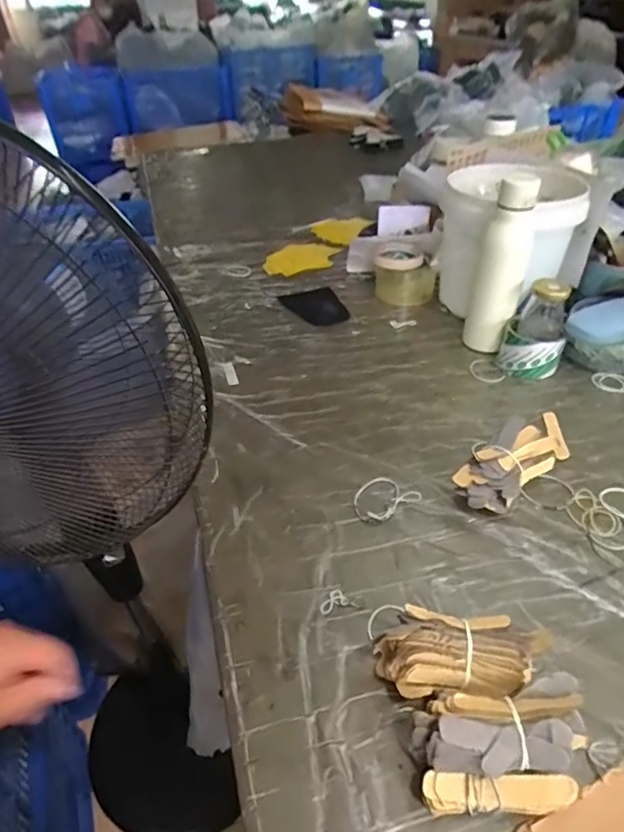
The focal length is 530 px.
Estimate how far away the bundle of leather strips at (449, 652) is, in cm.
40.5
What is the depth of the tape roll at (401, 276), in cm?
93.6
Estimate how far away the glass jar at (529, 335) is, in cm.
73.9
